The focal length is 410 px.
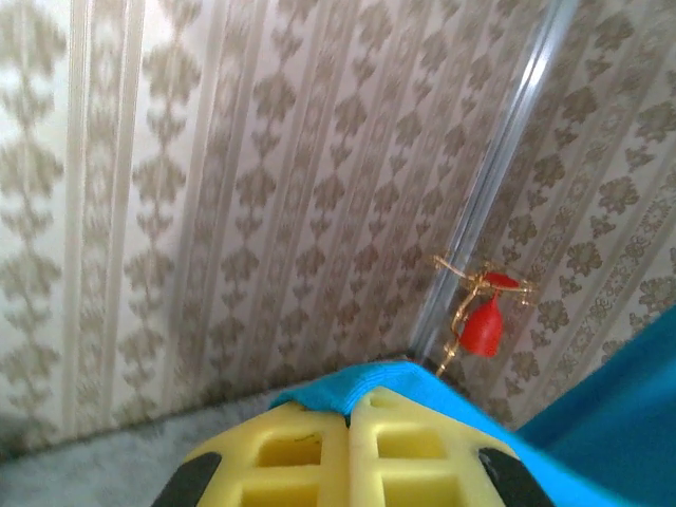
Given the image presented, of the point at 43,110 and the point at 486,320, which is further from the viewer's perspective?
the point at 486,320

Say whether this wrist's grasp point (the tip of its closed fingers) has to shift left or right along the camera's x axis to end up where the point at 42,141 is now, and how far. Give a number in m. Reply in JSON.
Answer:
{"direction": "left", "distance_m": 0.330}

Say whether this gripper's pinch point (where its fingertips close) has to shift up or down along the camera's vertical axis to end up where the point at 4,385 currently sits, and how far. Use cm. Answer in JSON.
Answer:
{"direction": "down", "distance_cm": 14.0}

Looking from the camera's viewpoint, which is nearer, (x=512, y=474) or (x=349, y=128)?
(x=512, y=474)

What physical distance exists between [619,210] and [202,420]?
2.820 ft

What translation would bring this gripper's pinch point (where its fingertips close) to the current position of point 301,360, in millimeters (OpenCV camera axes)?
(-88, 195, 792)

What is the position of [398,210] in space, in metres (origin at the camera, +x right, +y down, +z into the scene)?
(0.117, -0.089, 0.846)

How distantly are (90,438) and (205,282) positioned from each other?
1.003 feet

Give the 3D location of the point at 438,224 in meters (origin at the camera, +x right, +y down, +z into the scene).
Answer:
(0.223, -0.068, 0.947)

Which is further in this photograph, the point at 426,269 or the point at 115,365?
the point at 426,269

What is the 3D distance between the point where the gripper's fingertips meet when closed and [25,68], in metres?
0.50

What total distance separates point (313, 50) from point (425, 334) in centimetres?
77.2

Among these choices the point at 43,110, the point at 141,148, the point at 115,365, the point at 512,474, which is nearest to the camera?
the point at 512,474

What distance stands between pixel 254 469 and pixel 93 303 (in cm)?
60.1

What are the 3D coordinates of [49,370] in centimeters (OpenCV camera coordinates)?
(-40.9, 16.2, 56.8)

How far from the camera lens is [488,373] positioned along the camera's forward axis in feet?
3.23

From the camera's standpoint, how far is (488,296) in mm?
913

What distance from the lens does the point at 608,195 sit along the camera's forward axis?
0.77m

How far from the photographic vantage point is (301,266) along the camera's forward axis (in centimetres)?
76.1

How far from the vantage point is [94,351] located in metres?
0.60

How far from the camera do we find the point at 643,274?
73.6 cm

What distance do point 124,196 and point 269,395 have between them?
19.53 inches

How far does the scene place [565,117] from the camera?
82.8 centimetres

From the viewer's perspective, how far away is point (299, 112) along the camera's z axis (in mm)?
612

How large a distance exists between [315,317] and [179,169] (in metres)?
0.42

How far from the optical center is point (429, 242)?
0.96 m

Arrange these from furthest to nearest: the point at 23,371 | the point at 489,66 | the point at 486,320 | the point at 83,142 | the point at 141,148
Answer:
the point at 486,320 → the point at 489,66 → the point at 23,371 → the point at 141,148 → the point at 83,142
